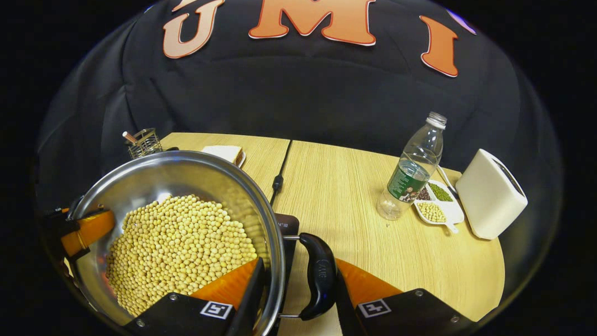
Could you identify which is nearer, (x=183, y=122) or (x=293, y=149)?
(x=293, y=149)

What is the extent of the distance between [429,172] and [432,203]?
0.155 meters

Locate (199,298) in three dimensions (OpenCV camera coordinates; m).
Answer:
(-0.056, 0.081, 0.061)

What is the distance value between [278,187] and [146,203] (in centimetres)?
23.8

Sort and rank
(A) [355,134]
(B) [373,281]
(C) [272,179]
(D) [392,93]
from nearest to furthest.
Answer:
(B) [373,281] < (C) [272,179] < (D) [392,93] < (A) [355,134]

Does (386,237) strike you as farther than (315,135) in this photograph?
No

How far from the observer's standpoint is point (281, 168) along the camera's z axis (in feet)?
1.326

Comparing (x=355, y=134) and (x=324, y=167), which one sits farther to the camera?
(x=355, y=134)

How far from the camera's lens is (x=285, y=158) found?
44.7cm

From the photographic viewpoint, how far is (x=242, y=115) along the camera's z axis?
55.8 centimetres

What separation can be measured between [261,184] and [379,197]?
24.1 centimetres

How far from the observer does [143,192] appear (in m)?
0.183

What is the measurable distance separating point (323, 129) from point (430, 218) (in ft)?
1.400

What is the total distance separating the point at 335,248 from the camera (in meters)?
0.248

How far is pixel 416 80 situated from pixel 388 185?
41.4cm

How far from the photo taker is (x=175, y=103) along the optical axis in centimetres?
53.1

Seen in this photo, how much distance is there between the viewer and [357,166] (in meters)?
0.445

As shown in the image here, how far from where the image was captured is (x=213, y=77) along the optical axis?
18.21 inches

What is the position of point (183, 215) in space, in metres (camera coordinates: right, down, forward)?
(-0.147, 0.066, 0.186)

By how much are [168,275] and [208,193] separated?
130 millimetres

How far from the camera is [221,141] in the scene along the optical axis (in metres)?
0.520

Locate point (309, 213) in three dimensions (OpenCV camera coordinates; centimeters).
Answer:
(2.0, 9.2, 30.6)

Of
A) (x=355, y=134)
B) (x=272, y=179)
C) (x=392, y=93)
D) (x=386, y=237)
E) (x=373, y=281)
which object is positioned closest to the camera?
(x=373, y=281)
